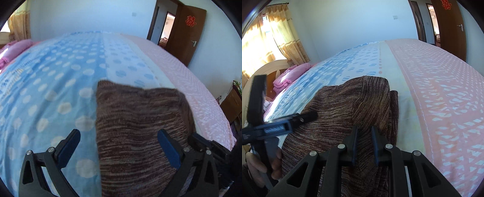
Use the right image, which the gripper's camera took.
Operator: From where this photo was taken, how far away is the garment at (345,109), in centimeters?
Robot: 15.1
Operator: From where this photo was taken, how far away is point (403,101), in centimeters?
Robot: 16.1
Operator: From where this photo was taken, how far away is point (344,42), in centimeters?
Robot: 175.1
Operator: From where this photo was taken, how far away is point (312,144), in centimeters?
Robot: 12.5
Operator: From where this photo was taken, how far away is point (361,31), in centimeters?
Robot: 155.3
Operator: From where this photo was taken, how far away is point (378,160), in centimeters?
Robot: 6.4
